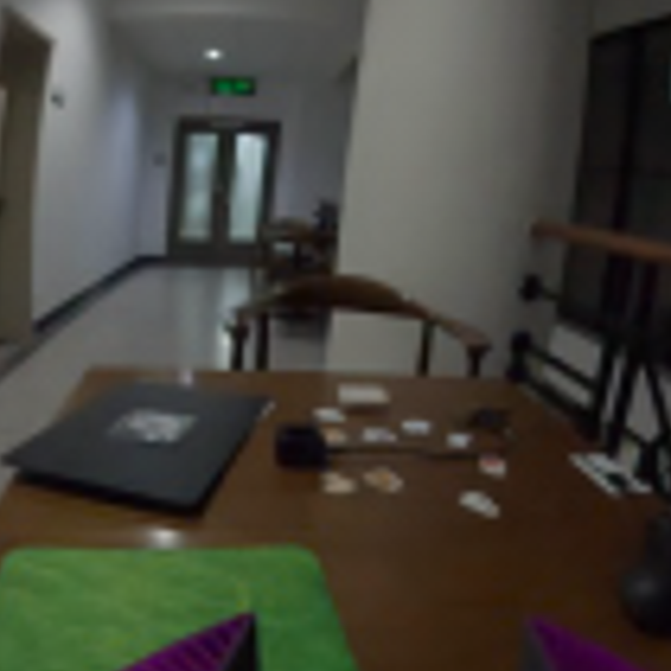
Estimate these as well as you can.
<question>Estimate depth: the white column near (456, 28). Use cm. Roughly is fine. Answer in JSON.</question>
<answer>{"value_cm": 157}</answer>
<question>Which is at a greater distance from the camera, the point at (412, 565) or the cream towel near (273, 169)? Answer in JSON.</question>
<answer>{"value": null}</answer>
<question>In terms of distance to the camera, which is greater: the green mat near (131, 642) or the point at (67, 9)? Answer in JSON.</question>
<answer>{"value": "point at (67, 9)"}</answer>
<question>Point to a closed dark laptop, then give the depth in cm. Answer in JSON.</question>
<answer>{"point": [143, 450], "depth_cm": 55}</answer>
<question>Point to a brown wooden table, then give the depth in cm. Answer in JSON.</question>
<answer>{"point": [431, 603], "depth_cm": 37}</answer>
